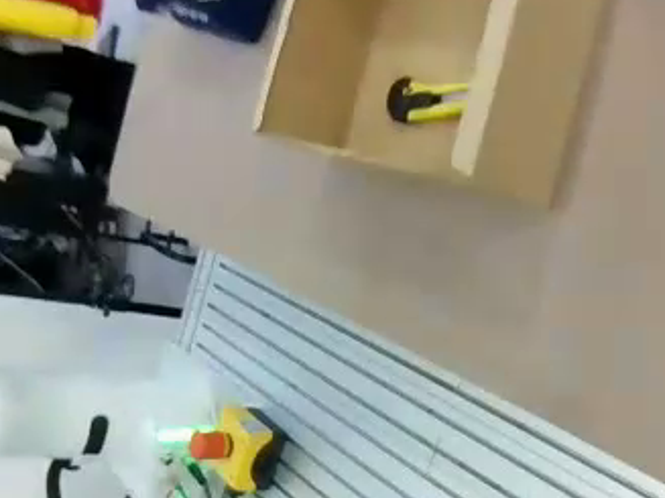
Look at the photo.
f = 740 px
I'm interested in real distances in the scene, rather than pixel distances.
1. What's the as-the-crow-flies distance from the point at column 236, row 403 to the point at column 631, row 452?
The distance separating the point at column 236, row 403 and the point at column 631, row 452 is roughly 24.5 inches.
2. how far away is the point at column 70, row 114 from the camera in this shot
The camera sees the point at column 70, row 114 at a depth of 77.0 inches.
3. which is nearer, the point at column 3, row 66 or the point at column 236, row 403
Comparing the point at column 3, row 66 and the point at column 236, row 403, the smaller distance from the camera belongs to the point at column 236, row 403.
4. Give the depth of the point at column 51, row 417 relative to the camera.
Relative to the camera, the point at column 51, row 417 sits at a depth of 31.4 inches.
5. What's the depth to the point at column 631, row 452?
In camera coordinates, the point at column 631, row 452 has a depth of 15.7 inches.
6. At what distance from the camera does the point at column 194, row 356 appear?
The depth of the point at column 194, row 356 is 40.6 inches.
7. How far into the scene is the point at column 405, row 53, counting from the camera?
The camera is separated from the point at column 405, row 53 by 23.6 inches.
